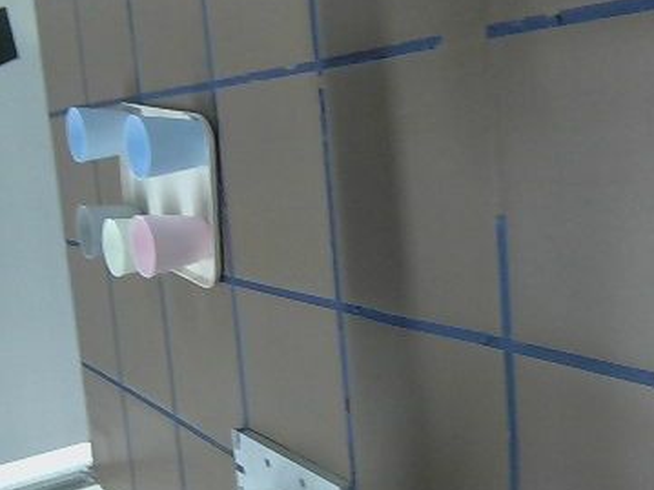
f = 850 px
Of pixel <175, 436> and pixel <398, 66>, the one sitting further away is pixel <175, 436>.
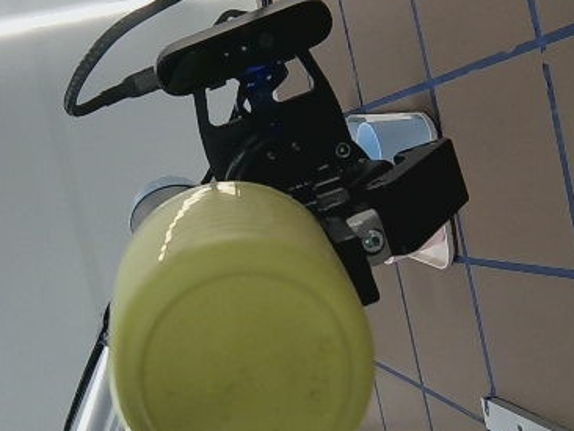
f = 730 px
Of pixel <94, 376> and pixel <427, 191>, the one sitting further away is pixel <94, 376>.
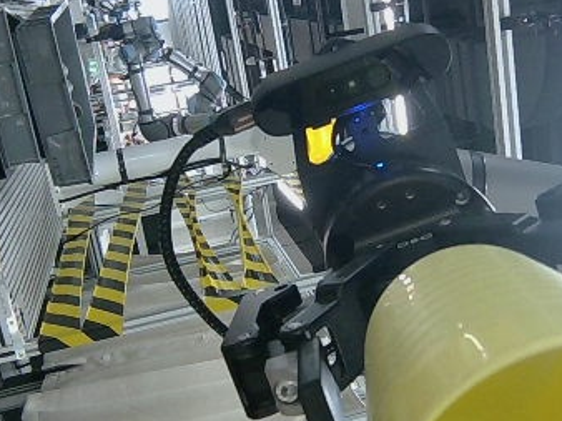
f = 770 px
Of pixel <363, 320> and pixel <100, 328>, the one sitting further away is pixel <100, 328>.
